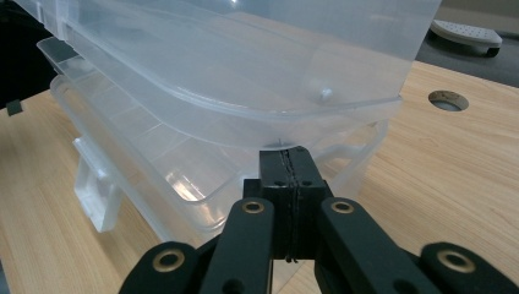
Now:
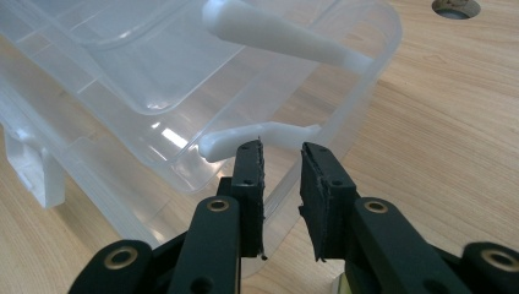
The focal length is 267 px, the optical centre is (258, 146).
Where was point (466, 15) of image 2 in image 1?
[458, 107]
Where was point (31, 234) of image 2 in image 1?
[75, 251]
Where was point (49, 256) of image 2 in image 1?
[88, 272]
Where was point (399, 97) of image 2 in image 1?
[396, 170]
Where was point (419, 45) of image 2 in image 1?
[416, 129]
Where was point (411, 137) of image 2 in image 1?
[405, 206]
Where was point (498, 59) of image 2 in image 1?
[482, 148]
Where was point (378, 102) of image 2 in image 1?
[378, 173]
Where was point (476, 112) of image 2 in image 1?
[462, 190]
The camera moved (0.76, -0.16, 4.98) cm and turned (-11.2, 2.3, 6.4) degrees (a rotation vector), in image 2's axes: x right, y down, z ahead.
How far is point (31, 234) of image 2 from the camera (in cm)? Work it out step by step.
Match in image 1: (75, 251)
Lens distortion: small
With the camera's turn undone = (75, 251) rotated by (11.2, -2.3, -6.4) degrees = (81, 216)
Parallax in x = 81 − 31 = 50 px
Pixels from centre = 81 − 258 = -177 px
Depth = (focal length × move right − pixels from centre × move ahead) ÷ parallax = (267 × 0.76 − (-177) × 4.98) ÷ 50 = (202.92 − (-881.46)) ÷ 50 = 1084.38 ÷ 50 = 21.7 cm
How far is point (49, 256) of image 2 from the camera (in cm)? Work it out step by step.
Match in image 1: (88, 272)
Lens distortion: small
With the camera's turn undone = (88, 272) rotated by (11.2, -2.3, -6.4) degrees = (98, 232)
Parallax in x = 98 − 49 = 49 px
Pixels from centre = 98 − 258 = -160 px
Depth = (focal length × move right − pixels from centre × move ahead) ÷ parallax = (267 × 0.76 − (-160) × 4.98) ÷ 49 = (202.92 − (-796.8)) ÷ 49 = 999.72 ÷ 49 = 20.4 cm
